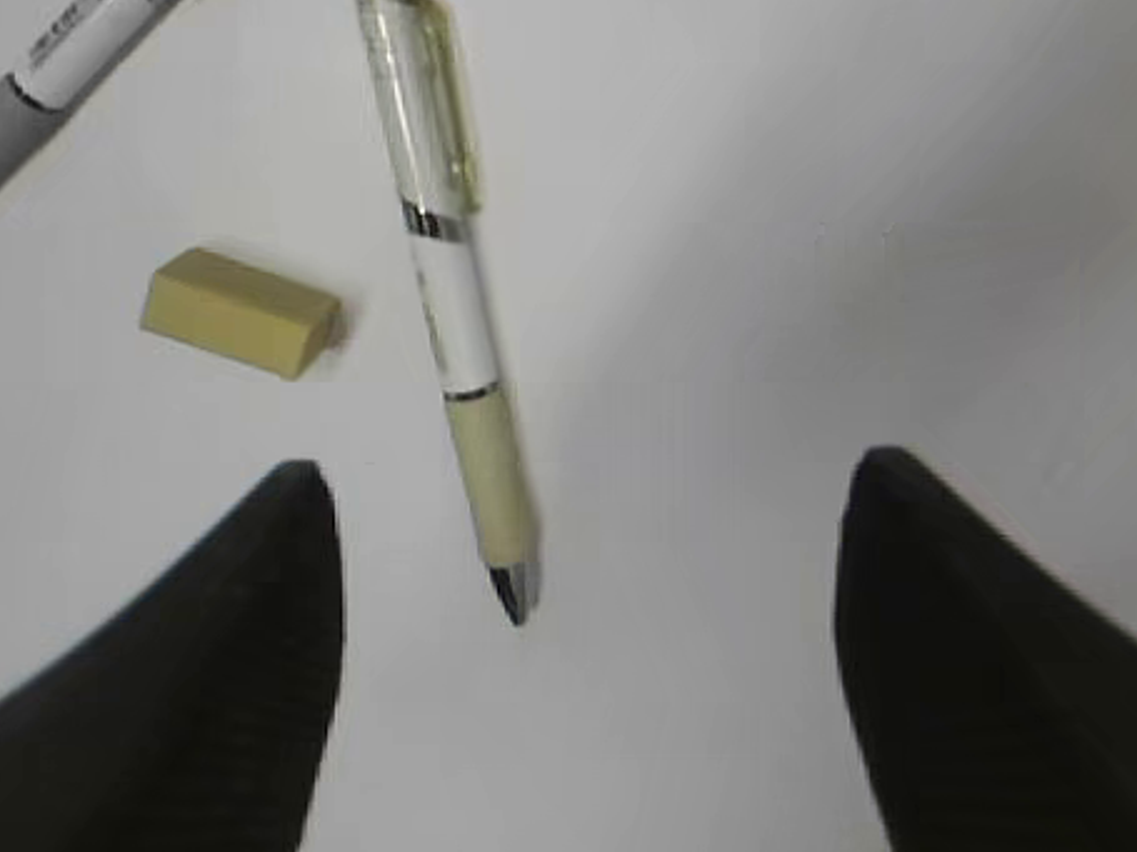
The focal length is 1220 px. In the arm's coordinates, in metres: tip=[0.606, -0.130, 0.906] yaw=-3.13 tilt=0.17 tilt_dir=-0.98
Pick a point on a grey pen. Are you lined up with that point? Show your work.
Grey pen: at (113, 6)
Spot straight below the gripper: (639, 241)
Gap right in the image ≈ -0.098 m
Gap up in the image ≈ 0.044 m
Image right, in the arm's axes = (cos(yaw), sin(yaw)) = (cos(-3.13), sin(-3.13)) = (-1.000, -0.012)
Image up, in the arm's axes = (-sin(yaw), cos(yaw)) = (0.012, -1.000)
Move = gap right × image right + gap up × image up = -0.098 × (-1.000, -0.012) + 0.044 × (0.012, -1.000) = (0.099, -0.043) m
Target = tip + move = (0.606, -0.130) + (0.099, -0.043) = (0.705, -0.173) m
Length of the move = √(0.099² + (-0.043)²) = 0.108 m
Lined up (within 0.02 m)? 0.108 ≥ 0.02, so no
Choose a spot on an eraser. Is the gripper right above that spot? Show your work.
Eraser: at (243, 308)
Spot straight below the gripper: (639, 241)
Gap right in the image ≈ -0.074 m
Gap up in the image ≈ -0.010 m
Image right, in the arm's axes = (cos(yaw), sin(yaw)) = (cos(-3.13), sin(-3.13)) = (-1.000, -0.012)
Image up, in the arm's axes = (-sin(yaw), cos(yaw)) = (0.012, -1.000)
Move = gap right × image right + gap up × image up = -0.074 × (-1.000, -0.012) + (-0.010) × (0.012, -1.000) = (0.074, 0.011) m
Target = tip + move = (0.606, -0.130) + (0.074, 0.011) = (0.680, -0.119) m
Length of the move = √(0.074² + 0.011²) = 0.075 m
Lined up (within 0.02 m)? 0.075 ≥ 0.02, so no
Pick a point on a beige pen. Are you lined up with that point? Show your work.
Beige pen: at (443, 256)
Spot straight below the gripper: (639, 241)
Gap right in the image ≈ -0.038 m
Gap up in the image ≈ -0.003 m
Image right, in the arm's axes = (cos(yaw), sin(yaw)) = (cos(-3.13), sin(-3.13)) = (-1.000, -0.012)
Image up, in the arm's axes = (-sin(yaw), cos(yaw)) = (0.012, -1.000)
Move = gap right × image right + gap up × image up = -0.038 × (-1.000, -0.012) + (-0.003) × (0.012, -1.000) = (0.038, 0.003) m
Target = tip + move = (0.606, -0.130) + (0.038, 0.003) = (0.644, -0.127) m
Length of the move = √(0.038² + 0.003²) = 0.038 m
Lined up (within 0.02 m)? 0.038 ≥ 0.02, so no
